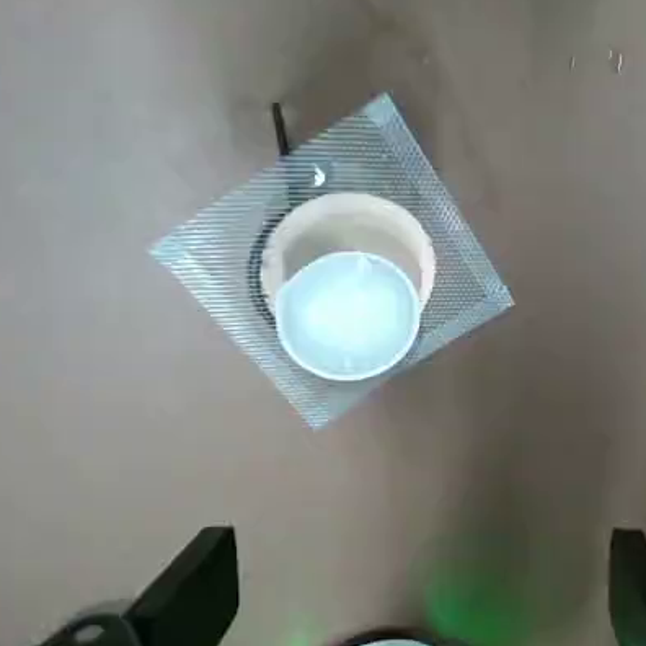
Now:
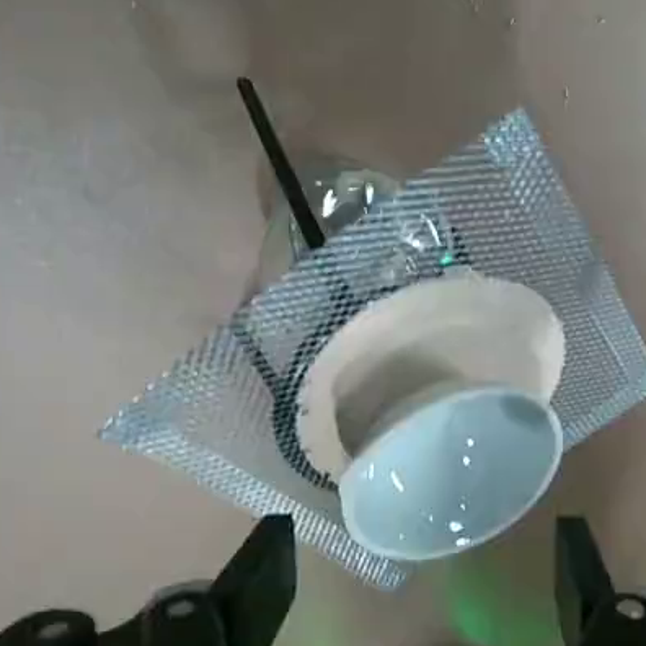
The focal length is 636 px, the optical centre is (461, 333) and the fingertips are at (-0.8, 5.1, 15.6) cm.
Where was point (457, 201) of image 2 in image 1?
[356, 146]
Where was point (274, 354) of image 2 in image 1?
[252, 224]
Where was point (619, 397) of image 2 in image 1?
[480, 306]
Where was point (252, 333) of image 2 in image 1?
[239, 207]
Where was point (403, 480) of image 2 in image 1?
[314, 310]
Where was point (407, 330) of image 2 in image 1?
[329, 222]
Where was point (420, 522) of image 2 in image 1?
[324, 348]
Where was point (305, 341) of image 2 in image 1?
[270, 218]
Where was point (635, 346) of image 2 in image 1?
[487, 267]
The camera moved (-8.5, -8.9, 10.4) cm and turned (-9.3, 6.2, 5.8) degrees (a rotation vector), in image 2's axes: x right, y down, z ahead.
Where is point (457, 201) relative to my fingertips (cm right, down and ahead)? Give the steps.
Same point in image 1: (356, 146)
Lens distortion: small
Corrected for the turn = (356, 146) rotated by (9.3, -6.2, -5.8) degrees = (249, 37)
Parallax in x = 249 - 457 = -208 px
Pixels from centre = 249 - 461 = -212 px
Depth = (focal length * move right - pixels from centre * move ahead) / parallax = (636 * (-8.5) - (-212) * 10.4) / (-208) = (-5406 - (-2204.8)) / (-208) = -3201.2 / (-208) = 15.4 cm
Right of the camera = (x - centre x) * depth / focal length = (457 - 461) * 15.4 / 636 = -0.1 cm
Down from the camera = (y - centre y) * depth / focal length = (201 - 333) * 15.4 / 636 = -3.2 cm
Offset = (right, down, depth) - fingertips = (-0.1, -3.2, 15.4) - (-0.8, 5.1, 15.6) = (0.7, -8.3, -0.2) cm
Between the fingers? no
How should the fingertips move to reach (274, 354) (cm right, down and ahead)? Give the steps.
Same point in image 1: (252, 224)
Lens distortion: small
Corrected for the turn = (252, 224) rotated by (9.3, -6.2, -5.8) degrees = (146, 134)
Parallax in y = 134 - 354 = -220 px
Pixels from centre = 134 - 333 = -199 px
Depth = (focal length * move down - pixels from centre * move ahead) / parallax = (636 * (-8.9) - (-199) * 10.4) / (-220) = (-5660.4 - (-2069.6)) / (-220) = -3590.8 / (-220) = 16.3 cm
Right of the camera = (x - centre x) * depth / focal length = (274 - 461) * 16.3 / 636 = -4.8 cm
Down from the camera = (y - centre y) * depth / focal length = (354 - 333) * 16.3 / 636 = 0.5 cm
Offset = (right, down, depth) - fingertips = (-4.8, 0.5, 16.3) - (-0.8, 5.1, 15.6) = (-4.0, -4.6, 0.7) cm
Between the fingers? no
